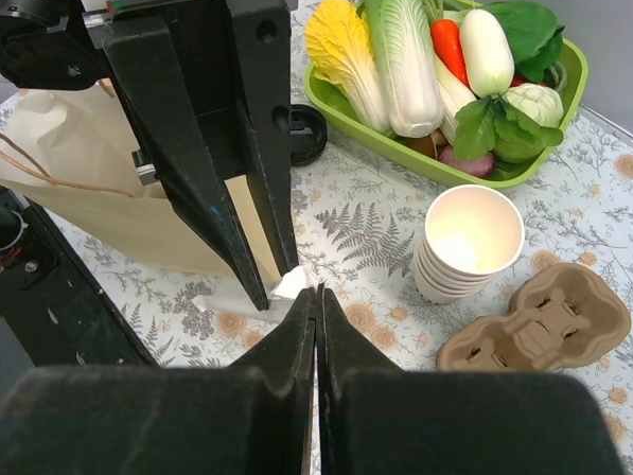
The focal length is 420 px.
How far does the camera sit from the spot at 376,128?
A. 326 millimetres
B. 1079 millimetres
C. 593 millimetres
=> C.
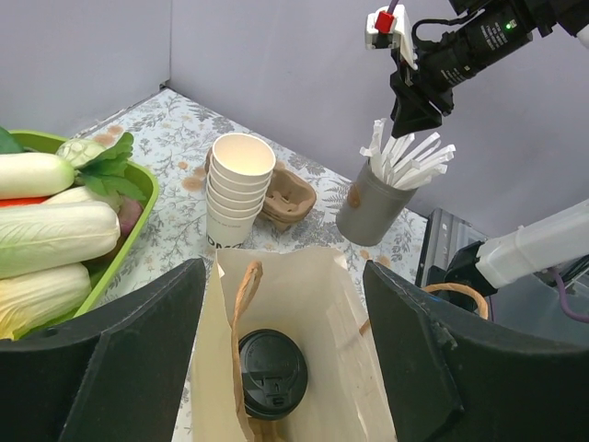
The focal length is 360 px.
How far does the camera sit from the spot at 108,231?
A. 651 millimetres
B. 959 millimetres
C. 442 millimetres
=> C.
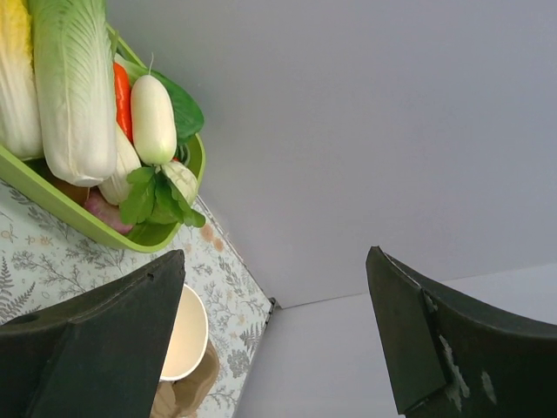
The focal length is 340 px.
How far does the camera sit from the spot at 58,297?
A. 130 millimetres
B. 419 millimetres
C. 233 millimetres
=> B.
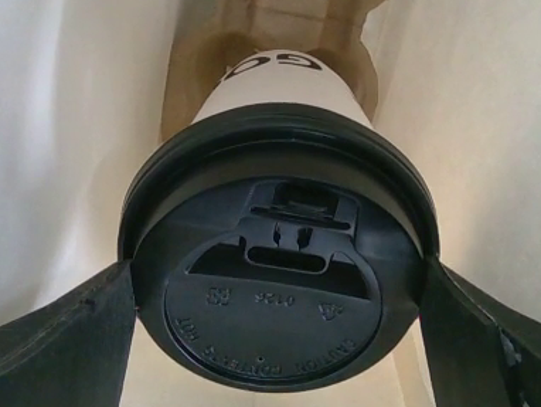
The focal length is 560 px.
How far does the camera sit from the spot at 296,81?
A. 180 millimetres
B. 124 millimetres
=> A.
